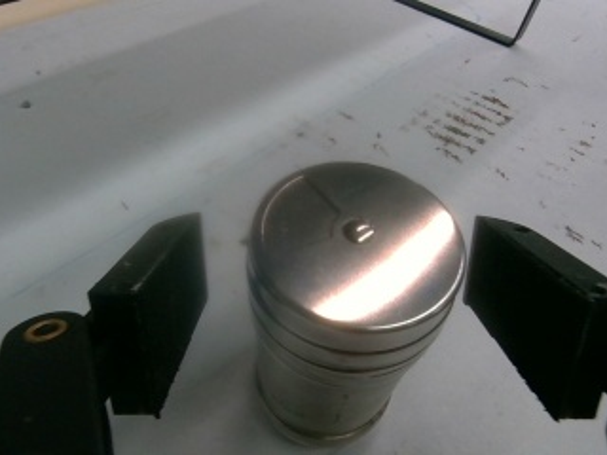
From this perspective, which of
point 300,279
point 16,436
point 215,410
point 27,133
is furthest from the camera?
point 27,133

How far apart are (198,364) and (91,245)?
0.070 meters

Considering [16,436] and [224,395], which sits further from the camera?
[224,395]

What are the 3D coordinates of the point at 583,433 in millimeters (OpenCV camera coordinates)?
(90, 66, 133)

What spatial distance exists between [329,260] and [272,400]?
0.060 m

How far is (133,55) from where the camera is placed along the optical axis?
26.0 centimetres

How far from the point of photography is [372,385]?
0.272ft

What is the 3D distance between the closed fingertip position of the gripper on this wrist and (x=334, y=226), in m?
0.038

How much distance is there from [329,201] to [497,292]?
0.142 ft

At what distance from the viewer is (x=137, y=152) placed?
203 mm

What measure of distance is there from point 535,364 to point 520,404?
0.238 feet

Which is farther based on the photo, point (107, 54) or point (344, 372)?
point (107, 54)

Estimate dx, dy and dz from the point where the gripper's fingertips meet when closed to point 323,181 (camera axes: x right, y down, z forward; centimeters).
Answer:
(-0.4, -1.7, -2.9)

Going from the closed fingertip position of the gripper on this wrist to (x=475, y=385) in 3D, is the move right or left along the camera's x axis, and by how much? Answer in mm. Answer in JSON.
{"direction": "right", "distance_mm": 51}

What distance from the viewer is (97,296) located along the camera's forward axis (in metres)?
0.068

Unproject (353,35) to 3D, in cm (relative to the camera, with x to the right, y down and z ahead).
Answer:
(3.6, -13.9, 29.6)

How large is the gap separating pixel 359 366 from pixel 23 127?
0.722ft

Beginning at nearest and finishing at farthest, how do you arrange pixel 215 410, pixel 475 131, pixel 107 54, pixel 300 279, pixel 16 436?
pixel 16 436 → pixel 300 279 → pixel 215 410 → pixel 475 131 → pixel 107 54

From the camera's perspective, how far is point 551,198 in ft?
0.663

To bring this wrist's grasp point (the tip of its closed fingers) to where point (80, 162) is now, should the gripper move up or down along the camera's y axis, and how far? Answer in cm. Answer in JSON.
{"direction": "up", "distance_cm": 3.9}

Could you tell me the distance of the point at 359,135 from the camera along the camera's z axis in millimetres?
223

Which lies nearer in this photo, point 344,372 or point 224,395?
point 344,372

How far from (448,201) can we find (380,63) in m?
0.125

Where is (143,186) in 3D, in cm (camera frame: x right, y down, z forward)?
(-7.4, -1.9, 18.8)

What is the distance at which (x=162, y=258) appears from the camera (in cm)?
7.9

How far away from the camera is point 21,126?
0.210 metres

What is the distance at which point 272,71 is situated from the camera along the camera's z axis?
0.259 m
